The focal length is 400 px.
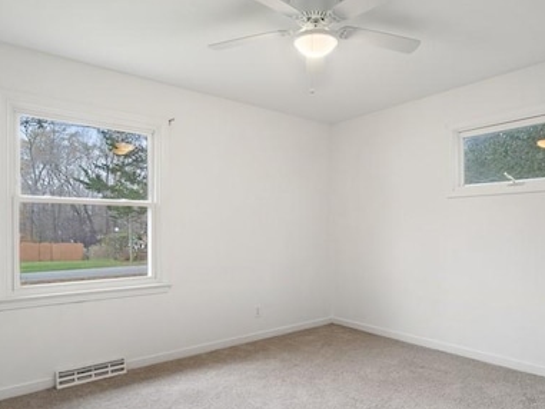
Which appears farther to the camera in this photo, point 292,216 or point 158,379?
point 292,216

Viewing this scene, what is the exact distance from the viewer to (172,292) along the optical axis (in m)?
3.91

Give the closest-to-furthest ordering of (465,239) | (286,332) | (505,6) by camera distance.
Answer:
(505,6) → (465,239) → (286,332)

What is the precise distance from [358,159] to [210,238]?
1.94 metres

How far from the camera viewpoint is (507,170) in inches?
132

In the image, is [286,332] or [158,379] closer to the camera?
[158,379]

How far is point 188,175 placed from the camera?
4066mm

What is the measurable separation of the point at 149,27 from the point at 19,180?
1.51 meters

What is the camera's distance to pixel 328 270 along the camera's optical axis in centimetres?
504

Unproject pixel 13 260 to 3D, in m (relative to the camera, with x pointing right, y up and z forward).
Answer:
(-1.84, -0.43, 3.25)

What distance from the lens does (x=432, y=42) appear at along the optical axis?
2.83 metres

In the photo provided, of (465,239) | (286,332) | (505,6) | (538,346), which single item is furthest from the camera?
(286,332)

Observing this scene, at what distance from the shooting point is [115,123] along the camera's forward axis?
374 cm

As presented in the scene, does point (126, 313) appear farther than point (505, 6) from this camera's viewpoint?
Yes

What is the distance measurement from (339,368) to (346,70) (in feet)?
8.32

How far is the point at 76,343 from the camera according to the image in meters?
3.42

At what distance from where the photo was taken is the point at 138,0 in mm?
2587

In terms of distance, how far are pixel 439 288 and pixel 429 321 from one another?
36 cm

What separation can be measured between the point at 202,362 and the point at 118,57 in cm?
263

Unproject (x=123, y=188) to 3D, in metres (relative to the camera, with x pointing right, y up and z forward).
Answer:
(-1.26, 0.13, 3.81)

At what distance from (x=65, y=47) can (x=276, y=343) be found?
10.3ft

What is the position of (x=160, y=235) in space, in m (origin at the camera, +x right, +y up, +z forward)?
(-0.98, -0.29, 3.88)

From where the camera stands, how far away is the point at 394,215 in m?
4.30
